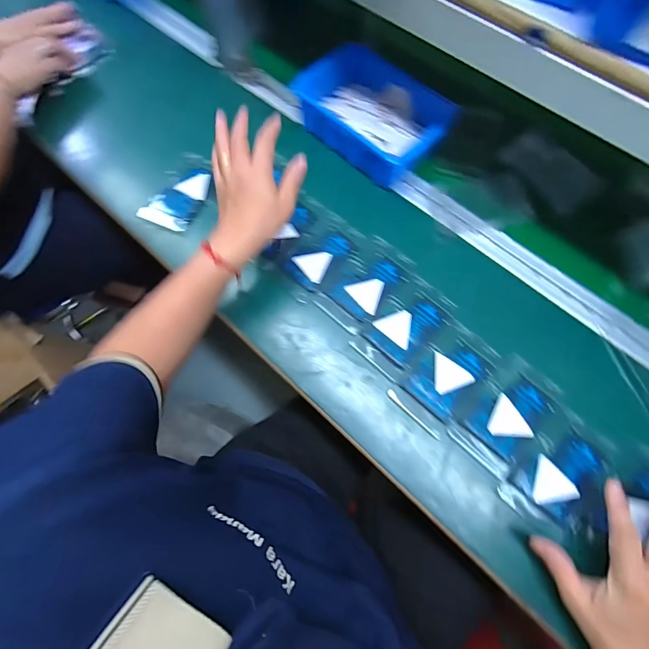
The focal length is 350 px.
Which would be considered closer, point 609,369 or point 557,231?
point 609,369

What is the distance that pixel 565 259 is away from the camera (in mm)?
480

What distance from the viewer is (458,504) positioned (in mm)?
402

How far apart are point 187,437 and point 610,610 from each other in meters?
0.585

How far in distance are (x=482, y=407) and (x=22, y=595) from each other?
1.348 ft

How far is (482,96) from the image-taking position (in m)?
0.533

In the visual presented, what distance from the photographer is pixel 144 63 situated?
2.088 ft

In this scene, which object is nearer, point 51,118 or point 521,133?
point 521,133

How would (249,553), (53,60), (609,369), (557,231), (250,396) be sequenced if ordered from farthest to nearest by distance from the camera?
1. (250,396)
2. (53,60)
3. (557,231)
4. (609,369)
5. (249,553)

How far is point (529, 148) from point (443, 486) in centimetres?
47.4

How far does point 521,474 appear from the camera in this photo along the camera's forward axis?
397 millimetres

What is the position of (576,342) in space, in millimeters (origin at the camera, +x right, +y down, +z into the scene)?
(312, 21, 450)

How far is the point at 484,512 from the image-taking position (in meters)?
0.394

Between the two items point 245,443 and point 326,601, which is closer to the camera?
point 326,601

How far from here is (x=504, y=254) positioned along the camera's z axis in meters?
0.474

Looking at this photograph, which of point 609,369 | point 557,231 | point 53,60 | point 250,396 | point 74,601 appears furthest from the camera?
point 250,396

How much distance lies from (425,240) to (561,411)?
10.28 inches

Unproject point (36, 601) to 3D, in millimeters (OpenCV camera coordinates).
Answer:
(-112, 107, 138)

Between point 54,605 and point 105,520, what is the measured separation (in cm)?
3.4

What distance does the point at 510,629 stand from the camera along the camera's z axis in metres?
0.755

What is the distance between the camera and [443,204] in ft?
1.619

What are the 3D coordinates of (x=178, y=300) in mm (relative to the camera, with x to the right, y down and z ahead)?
(-153, -26, 368)

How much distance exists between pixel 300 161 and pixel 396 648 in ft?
1.424
